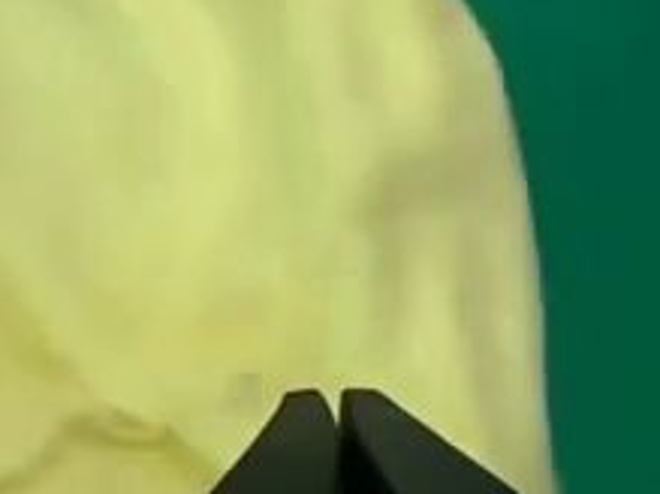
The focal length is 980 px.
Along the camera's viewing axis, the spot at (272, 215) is 20 cm out.
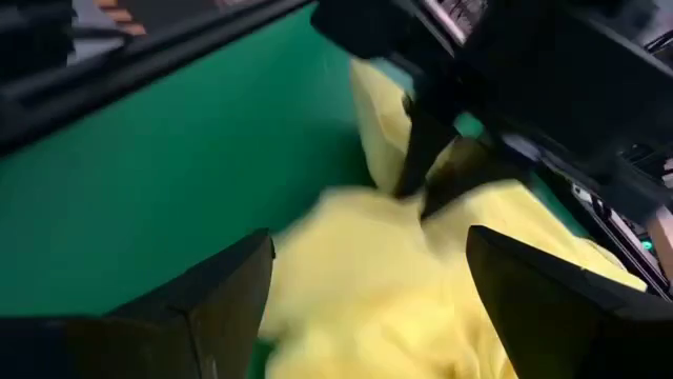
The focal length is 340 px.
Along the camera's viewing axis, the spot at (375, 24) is 15 cm out.
